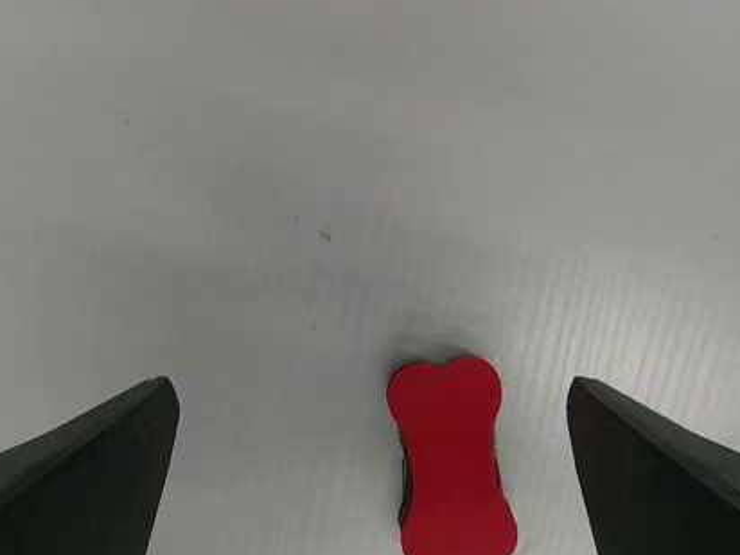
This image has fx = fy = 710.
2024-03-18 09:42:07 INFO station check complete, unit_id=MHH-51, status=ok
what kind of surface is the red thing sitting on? it's on a flat, pale grey or whitish surface.
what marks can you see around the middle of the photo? there are a few small dark specks or scuffs.
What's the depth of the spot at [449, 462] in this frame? About 0.24 m.
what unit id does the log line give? the unit id is MHH-51.
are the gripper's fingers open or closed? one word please open
